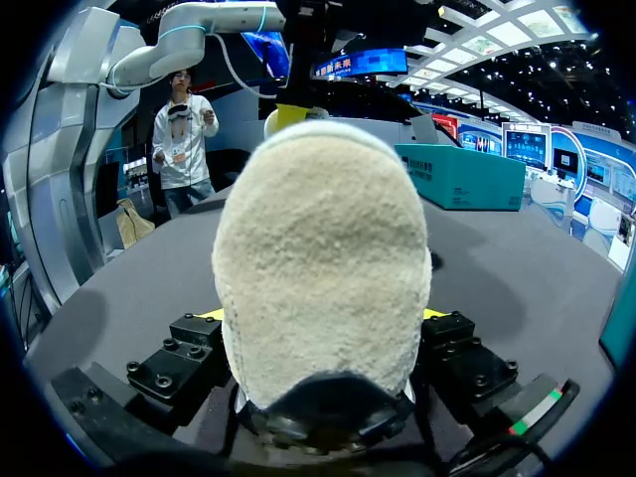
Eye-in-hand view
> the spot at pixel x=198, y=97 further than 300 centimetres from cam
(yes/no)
No.
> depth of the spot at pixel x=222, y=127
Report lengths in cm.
230.3 centimetres.
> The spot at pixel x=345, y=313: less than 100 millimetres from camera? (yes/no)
Yes.
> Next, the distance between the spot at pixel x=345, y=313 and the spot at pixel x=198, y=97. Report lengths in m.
1.899 metres.
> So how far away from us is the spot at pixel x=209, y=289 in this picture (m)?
0.180 metres.
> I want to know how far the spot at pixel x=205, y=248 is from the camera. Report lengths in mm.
262 millimetres.
